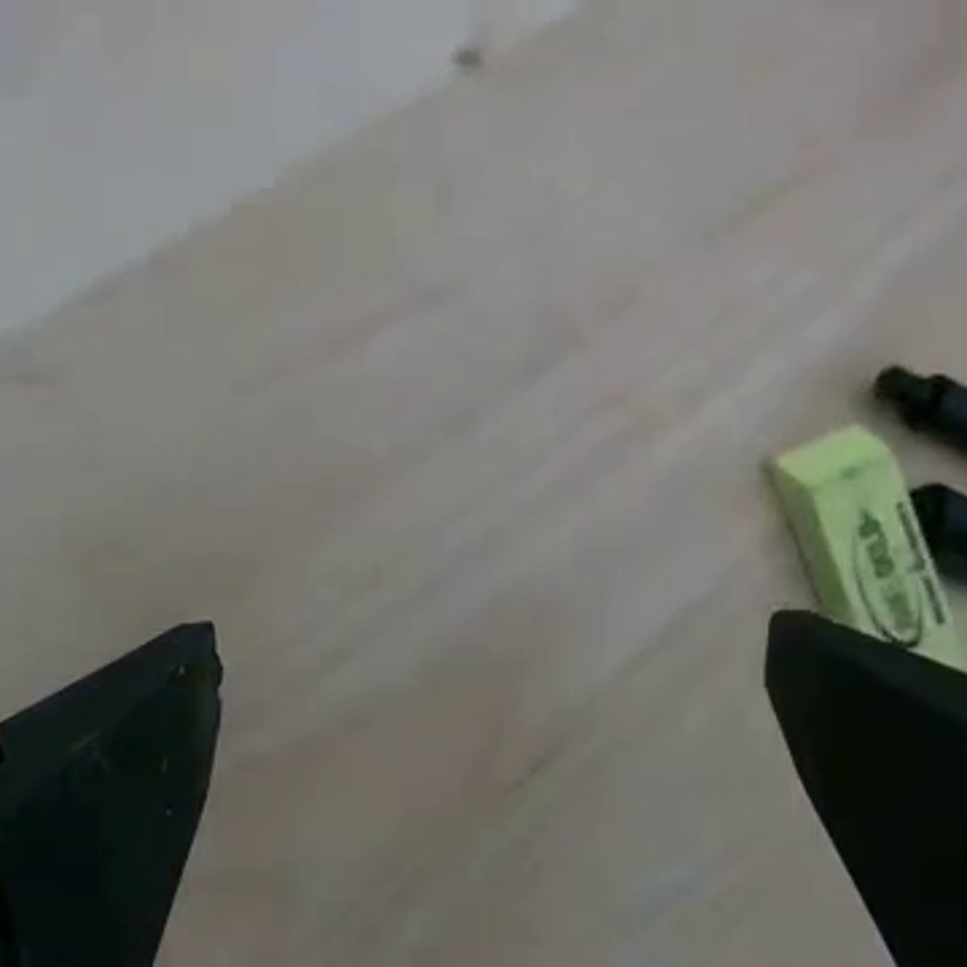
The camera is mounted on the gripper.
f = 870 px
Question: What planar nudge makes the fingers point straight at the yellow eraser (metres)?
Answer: right 0.066 meters; up 0.004 meters

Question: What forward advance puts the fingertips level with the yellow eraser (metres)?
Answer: ~0.048 meters

